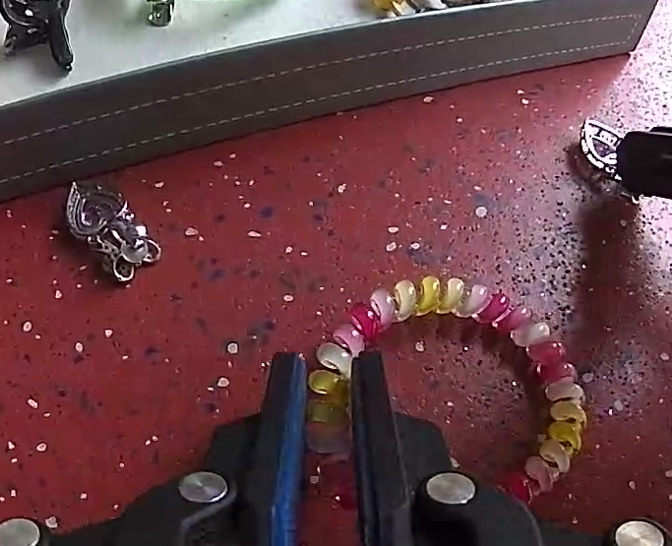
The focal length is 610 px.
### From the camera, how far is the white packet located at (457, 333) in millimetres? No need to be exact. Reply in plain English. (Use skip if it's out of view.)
skip

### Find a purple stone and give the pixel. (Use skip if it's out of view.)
(112, 228)

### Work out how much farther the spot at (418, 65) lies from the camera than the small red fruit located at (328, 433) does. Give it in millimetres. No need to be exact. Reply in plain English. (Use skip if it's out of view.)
skip

